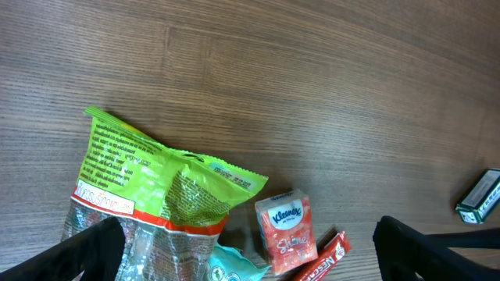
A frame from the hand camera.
In the wrist camera, up or down from the end effector centerline, how far is the teal packet @ (230, 268)?
1. up 13.3 cm 2. down 13.3 cm
Answer:
2. down 13.3 cm
What's the along-axis gap between the gripper tips and the teal packet @ (230, 268)?
1. 8.5 cm 2. 18.2 cm 3. 12.5 cm
Answer:
1. 8.5 cm
Before grasping the teal packet @ (230, 268), does the gripper need to go left?
1. No 2. Yes
Answer:
2. Yes
